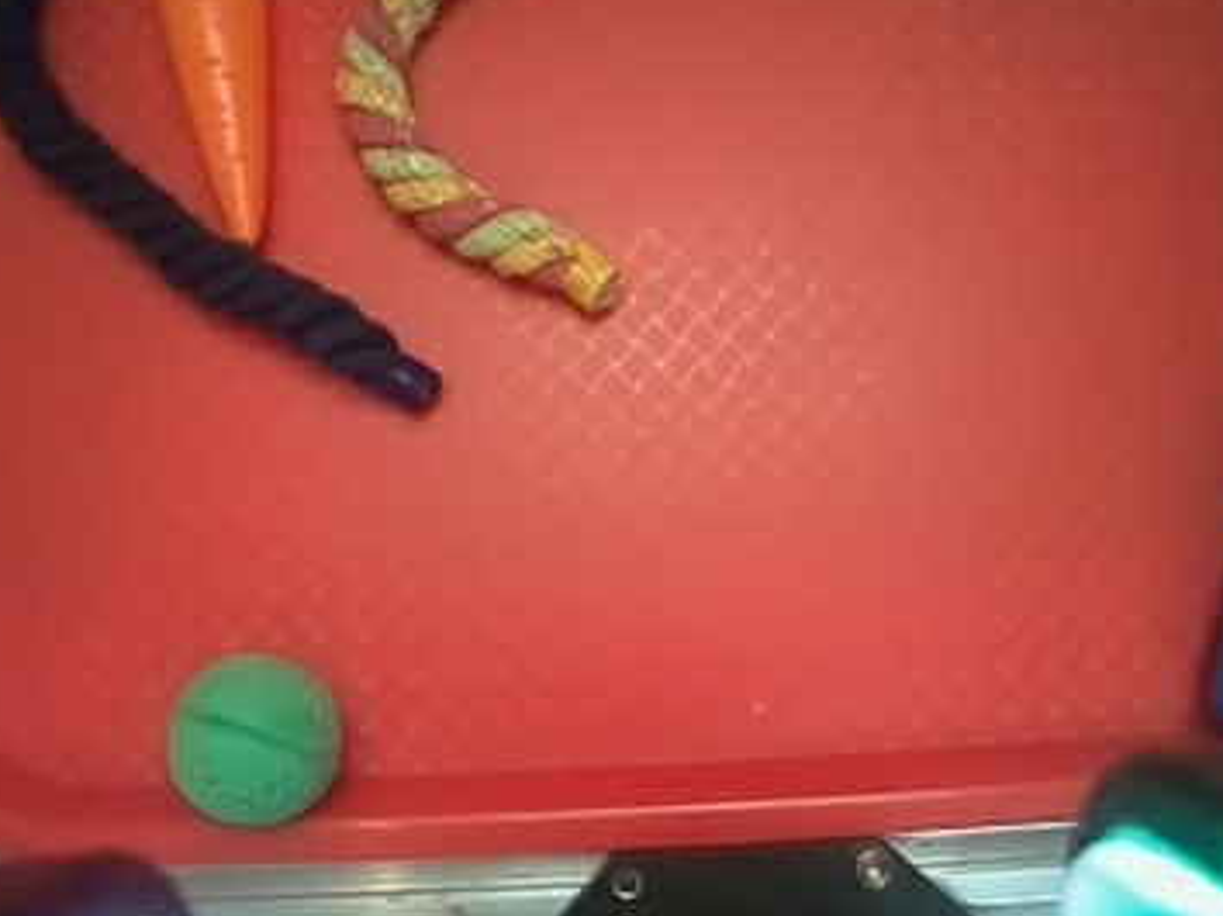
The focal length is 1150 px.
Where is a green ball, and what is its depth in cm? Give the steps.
Position in the image: (253, 748)
Edge pixels: (171, 741), (340, 741)
Apparent size = 340 - 171 = 169 px
True size ~ 4.0 cm
Distance from the camera = focal length * true size / apparent size = 1150 * 4.0 / 169 = 27.2 cm
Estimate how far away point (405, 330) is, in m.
0.301
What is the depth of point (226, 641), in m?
0.295
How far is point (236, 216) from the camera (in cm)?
29.4
